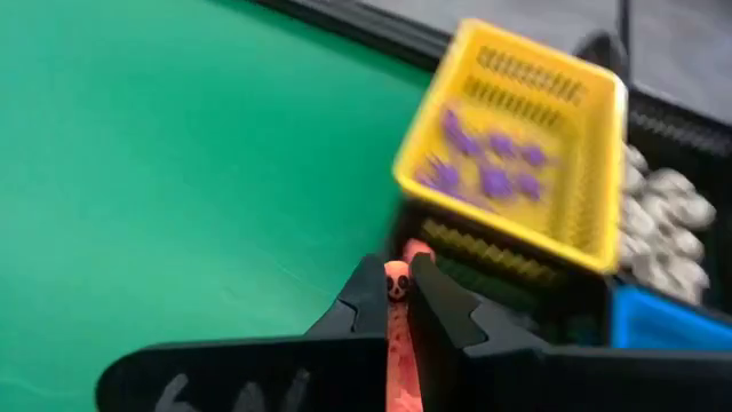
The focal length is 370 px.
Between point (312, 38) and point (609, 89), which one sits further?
point (312, 38)

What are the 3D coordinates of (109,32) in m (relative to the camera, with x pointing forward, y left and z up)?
(0.313, 0.223, 0.148)

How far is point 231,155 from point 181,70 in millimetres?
100

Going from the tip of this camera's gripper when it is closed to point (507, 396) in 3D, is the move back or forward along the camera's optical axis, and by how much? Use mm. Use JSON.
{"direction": "back", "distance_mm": 60}

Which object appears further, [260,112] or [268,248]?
[260,112]

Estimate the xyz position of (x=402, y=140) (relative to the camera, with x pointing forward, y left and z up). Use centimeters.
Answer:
(28.6, -2.4, 5.1)

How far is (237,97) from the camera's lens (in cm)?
29.0

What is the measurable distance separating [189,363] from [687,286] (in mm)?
277

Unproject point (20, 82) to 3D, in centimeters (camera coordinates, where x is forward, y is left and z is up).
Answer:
(27.4, 26.1, 9.2)

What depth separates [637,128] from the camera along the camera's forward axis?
26.3cm

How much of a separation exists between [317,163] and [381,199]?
0.176 ft

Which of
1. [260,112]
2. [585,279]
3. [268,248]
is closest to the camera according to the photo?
[585,279]

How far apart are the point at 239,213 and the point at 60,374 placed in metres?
0.12

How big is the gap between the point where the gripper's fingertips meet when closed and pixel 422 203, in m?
0.08

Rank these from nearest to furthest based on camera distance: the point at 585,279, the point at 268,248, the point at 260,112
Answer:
the point at 585,279, the point at 268,248, the point at 260,112

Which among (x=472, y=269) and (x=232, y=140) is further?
(x=232, y=140)

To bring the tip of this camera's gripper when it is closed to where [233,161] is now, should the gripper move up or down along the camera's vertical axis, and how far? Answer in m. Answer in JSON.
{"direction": "up", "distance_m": 0.050}

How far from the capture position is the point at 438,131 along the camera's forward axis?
0.860 feet

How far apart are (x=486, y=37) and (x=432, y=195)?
140mm

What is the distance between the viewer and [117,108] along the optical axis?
27.3 cm

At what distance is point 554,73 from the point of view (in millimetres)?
256

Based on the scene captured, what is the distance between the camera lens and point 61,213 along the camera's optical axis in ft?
0.74

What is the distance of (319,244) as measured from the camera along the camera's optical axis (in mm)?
235

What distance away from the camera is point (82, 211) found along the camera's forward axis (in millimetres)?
229

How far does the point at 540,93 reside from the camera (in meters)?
0.27

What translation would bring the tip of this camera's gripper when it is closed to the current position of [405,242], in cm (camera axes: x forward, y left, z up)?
(9.0, -0.8, 0.0)

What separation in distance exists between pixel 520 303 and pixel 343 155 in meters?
0.15
